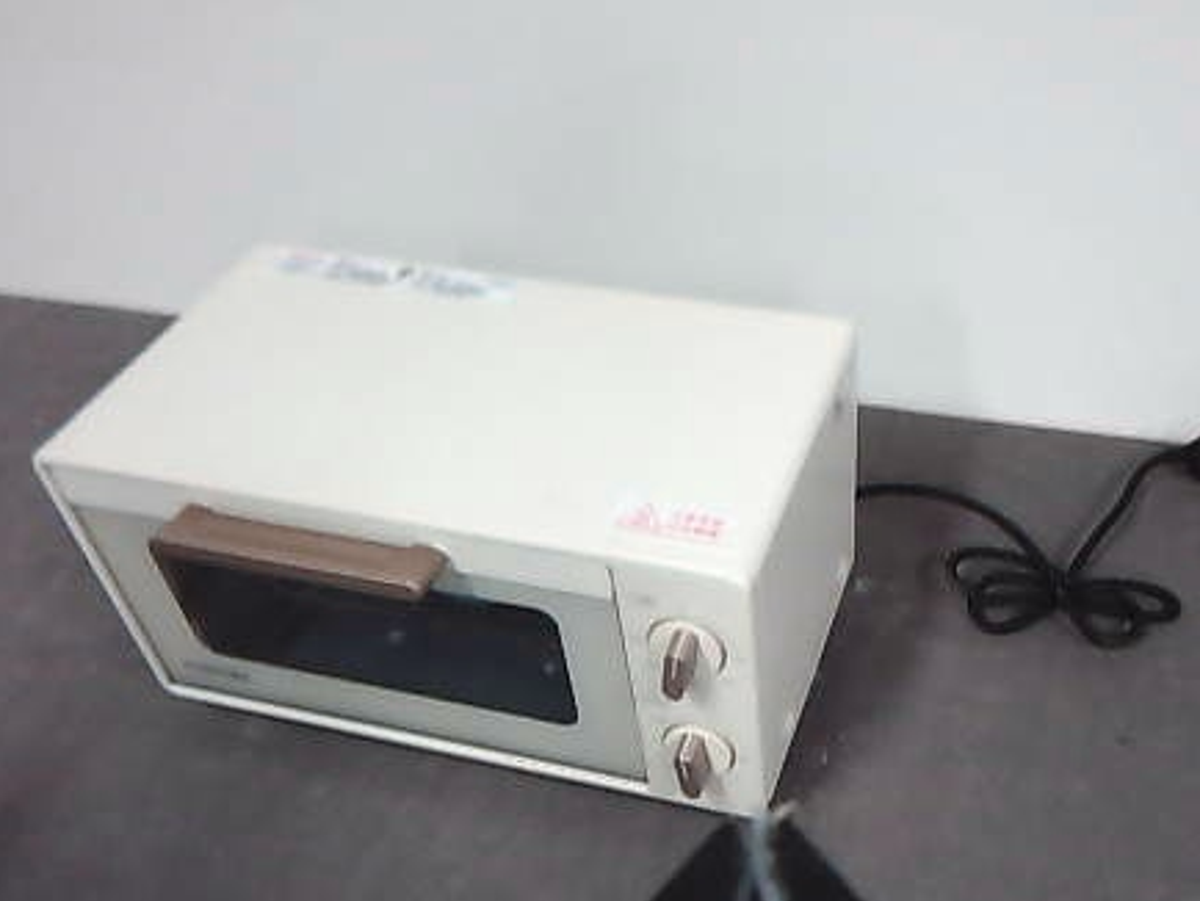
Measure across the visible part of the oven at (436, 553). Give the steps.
True size ≈ 25.9 cm
Edges: (407, 742), (480, 272)
Size in pixels = √((480 − 407)² + (742 − 272)²) = 476 px
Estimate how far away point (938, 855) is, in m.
0.660
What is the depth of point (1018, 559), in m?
0.800
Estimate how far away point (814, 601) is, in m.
0.670
